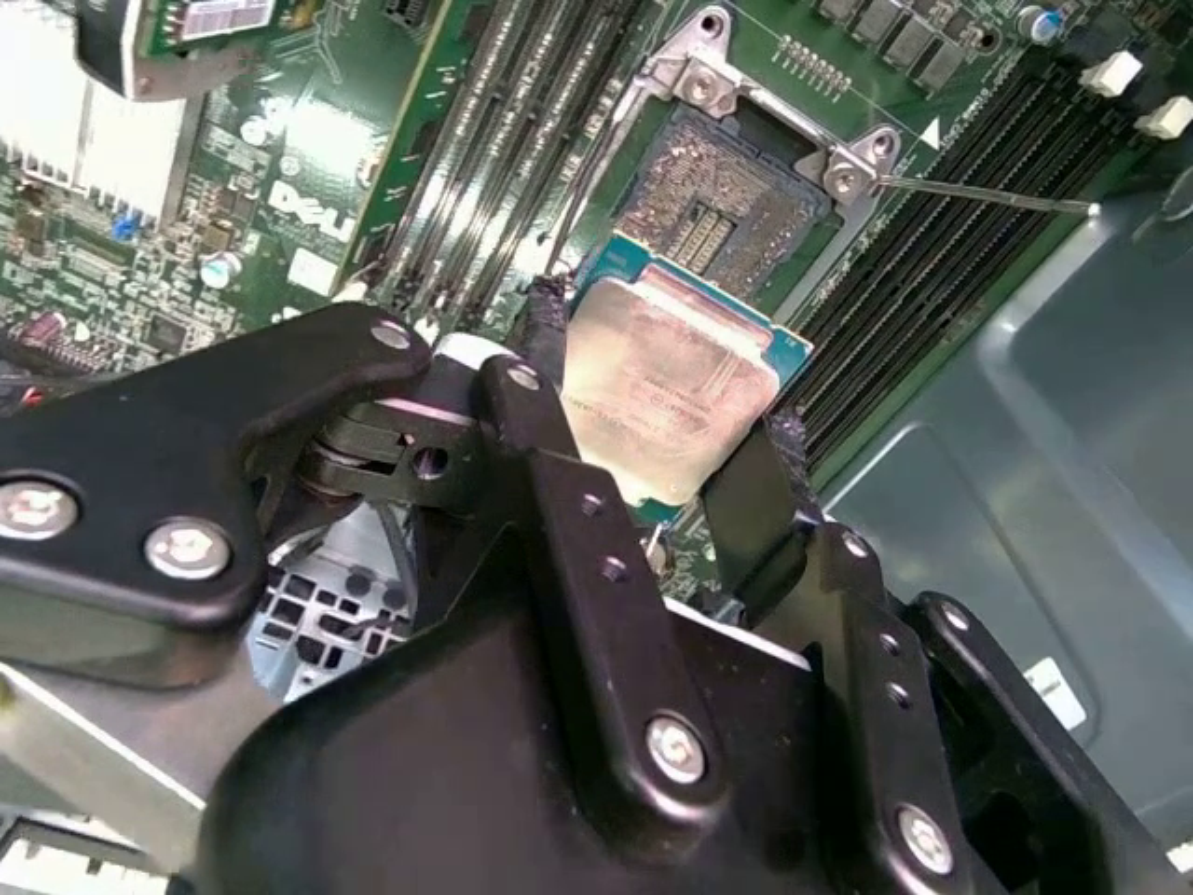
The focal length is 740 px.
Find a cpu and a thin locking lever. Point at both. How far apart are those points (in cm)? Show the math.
Cpu: at (670, 373), depth: about 14.2 cm
Thin locking lever: at (988, 192), depth: about 15.7 cm
Difference across the image: about 8.1 cm
Depth difference = 15.7 - 14.2 = 1.5 cm
Distance = sqrt(difference across the image^2 + depth difference^2) = sqrt(8.1^2 + 1.5^2) = 8.2 cm
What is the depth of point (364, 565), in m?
0.317
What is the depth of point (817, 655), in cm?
9.5
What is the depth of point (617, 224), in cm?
21.0
